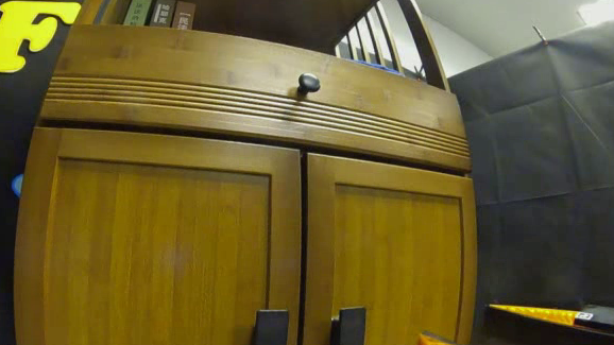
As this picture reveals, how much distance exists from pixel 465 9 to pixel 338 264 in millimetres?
2464

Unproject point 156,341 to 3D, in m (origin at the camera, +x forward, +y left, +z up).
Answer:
(0.260, 0.135, -0.181)

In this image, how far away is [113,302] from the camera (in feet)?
0.828

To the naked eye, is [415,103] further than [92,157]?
Yes

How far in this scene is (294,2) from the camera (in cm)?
78.4

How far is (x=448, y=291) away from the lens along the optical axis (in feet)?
1.373

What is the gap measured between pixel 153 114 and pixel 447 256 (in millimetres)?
419

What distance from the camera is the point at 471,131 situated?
4.178 ft

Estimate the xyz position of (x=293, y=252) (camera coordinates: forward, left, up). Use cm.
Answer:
(34.2, 1.2, -9.3)

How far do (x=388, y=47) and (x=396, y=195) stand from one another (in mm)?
482

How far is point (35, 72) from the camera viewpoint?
0.623 metres

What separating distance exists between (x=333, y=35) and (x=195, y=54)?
670 millimetres

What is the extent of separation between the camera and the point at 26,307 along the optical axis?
203 millimetres

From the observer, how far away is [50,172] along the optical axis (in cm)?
25.2

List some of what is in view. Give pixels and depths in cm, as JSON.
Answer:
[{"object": "round knob", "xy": [308, 83], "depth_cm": 38.4}, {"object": "shoe cabinet", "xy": [251, 104], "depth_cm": 36.7}]

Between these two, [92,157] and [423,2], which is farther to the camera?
[423,2]

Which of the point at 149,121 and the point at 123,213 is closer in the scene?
the point at 123,213

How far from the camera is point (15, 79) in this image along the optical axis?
0.590 m
